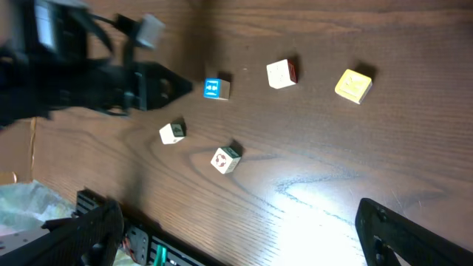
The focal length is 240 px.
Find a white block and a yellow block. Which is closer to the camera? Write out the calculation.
White block: at (225, 159), depth: about 36.8 cm
Yellow block: at (353, 85), depth: about 27.6 cm
Comparison: 27.6 < 36.8
Closer to the camera: yellow block
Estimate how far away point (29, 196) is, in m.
0.879
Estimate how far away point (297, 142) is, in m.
0.341
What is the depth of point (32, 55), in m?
0.241
